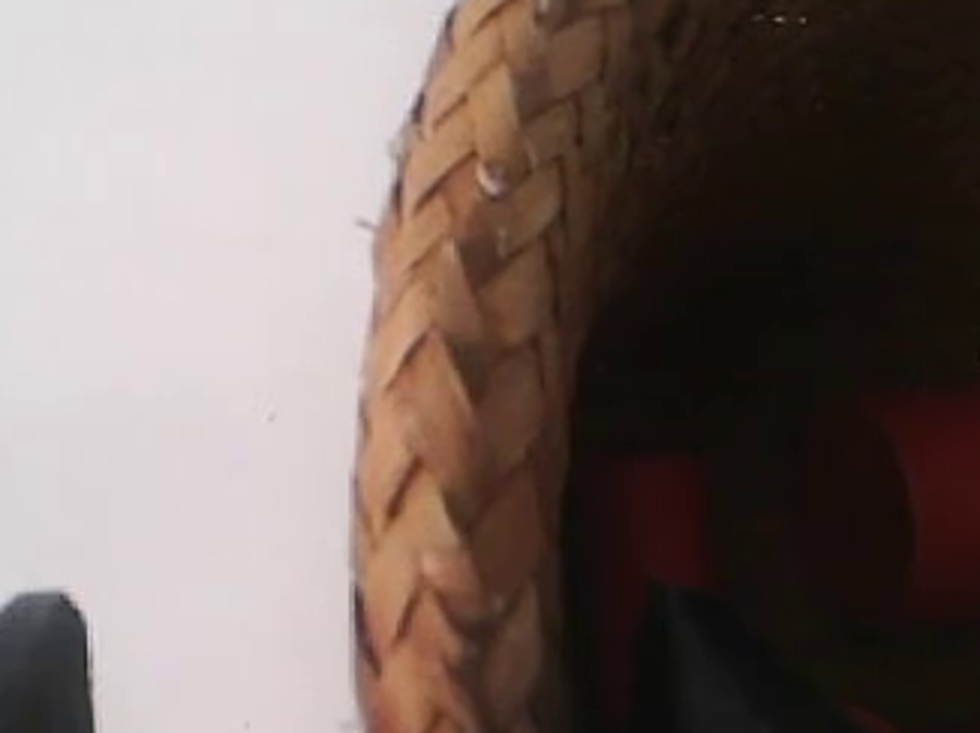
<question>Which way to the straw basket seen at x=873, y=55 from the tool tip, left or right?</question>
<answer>Right, as far as I can tell.</answer>
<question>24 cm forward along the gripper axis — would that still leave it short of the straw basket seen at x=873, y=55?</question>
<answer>No</answer>
